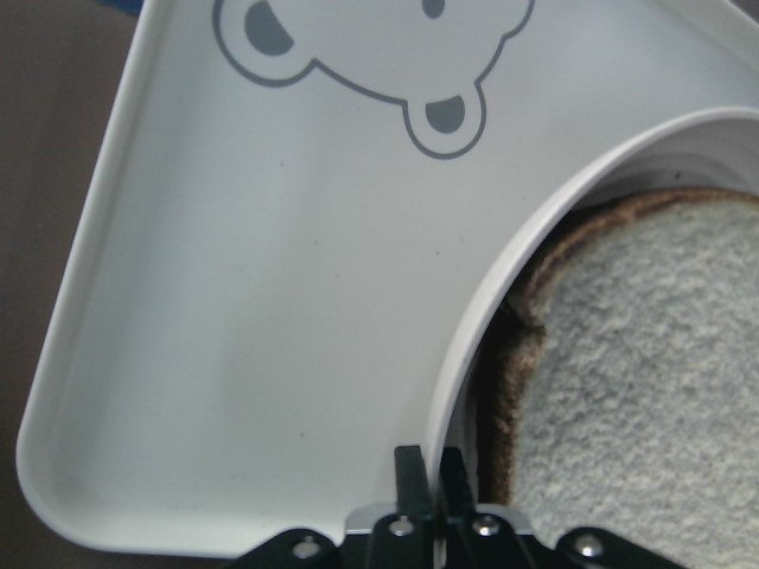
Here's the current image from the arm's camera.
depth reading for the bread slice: 6.4 inches
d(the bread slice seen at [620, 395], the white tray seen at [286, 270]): 4.6 inches
